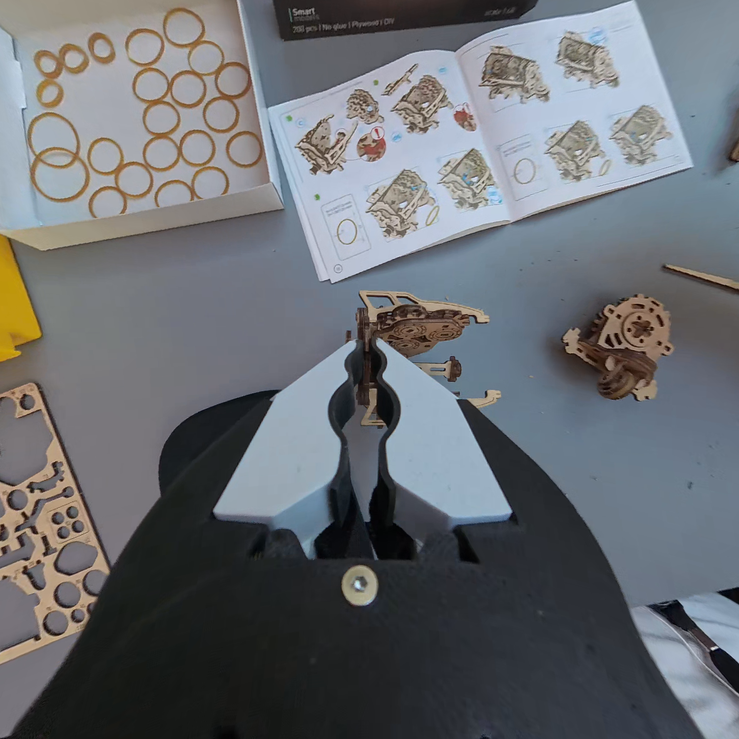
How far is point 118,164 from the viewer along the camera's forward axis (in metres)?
0.23

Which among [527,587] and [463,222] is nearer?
[527,587]

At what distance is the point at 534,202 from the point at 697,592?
31.8 centimetres

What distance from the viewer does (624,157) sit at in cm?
24.1

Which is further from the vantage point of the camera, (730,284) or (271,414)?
(730,284)

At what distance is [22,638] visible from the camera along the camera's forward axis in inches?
8.86

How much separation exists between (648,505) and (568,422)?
0.09m

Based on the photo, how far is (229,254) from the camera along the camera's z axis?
0.776 feet

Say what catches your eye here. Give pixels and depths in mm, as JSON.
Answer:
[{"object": "grey counter", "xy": [200, 320], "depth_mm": 235}, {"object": "wooden assembly", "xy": [416, 326], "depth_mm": 172}]

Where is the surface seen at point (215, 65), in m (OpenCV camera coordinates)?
(-0.119, -0.235, 0.239)

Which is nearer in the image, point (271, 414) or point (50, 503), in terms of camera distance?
point (271, 414)

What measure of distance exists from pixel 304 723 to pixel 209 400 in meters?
0.23

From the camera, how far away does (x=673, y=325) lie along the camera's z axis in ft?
0.79

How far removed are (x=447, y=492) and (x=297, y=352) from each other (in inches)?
7.32

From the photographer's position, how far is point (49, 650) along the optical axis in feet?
0.74

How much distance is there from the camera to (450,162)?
228mm

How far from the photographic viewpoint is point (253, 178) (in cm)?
23.8

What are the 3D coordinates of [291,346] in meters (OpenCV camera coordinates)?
(-0.059, -0.017, 0.235)
